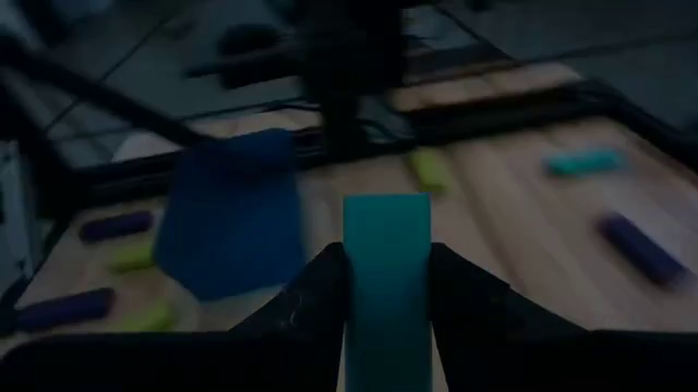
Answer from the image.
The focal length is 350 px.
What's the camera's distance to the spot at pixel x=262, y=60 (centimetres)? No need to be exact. The spot at pixel x=262, y=60 sits about 63 cm away.
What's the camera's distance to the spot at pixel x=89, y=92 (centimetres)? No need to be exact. The spot at pixel x=89, y=92 sits about 37 cm away.
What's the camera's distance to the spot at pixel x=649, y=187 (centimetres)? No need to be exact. The spot at pixel x=649, y=187 sits about 37 cm away.
